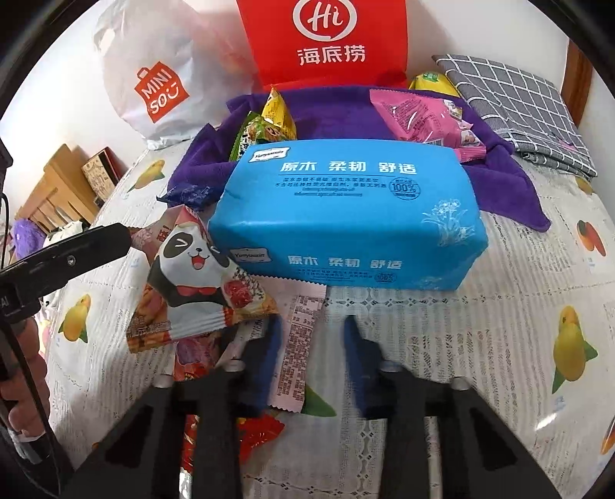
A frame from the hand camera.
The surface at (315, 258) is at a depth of 5.1 inches.
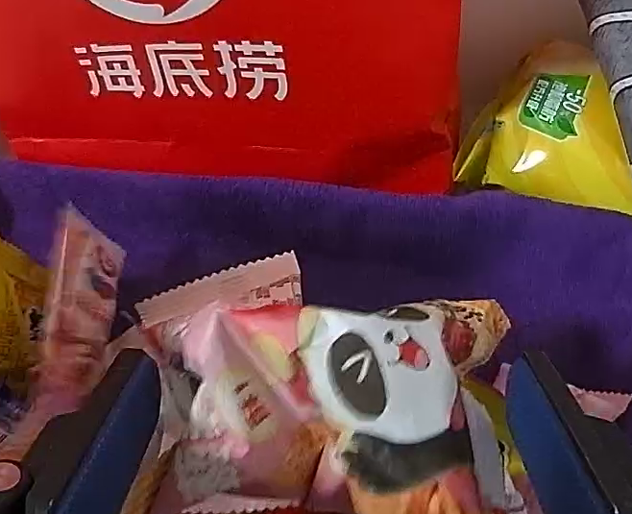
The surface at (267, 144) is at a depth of 9.7 inches.
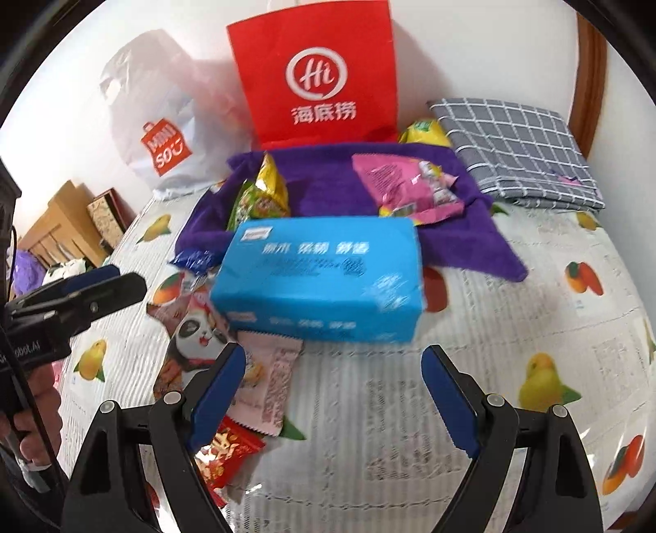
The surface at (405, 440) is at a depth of 5.6 inches.
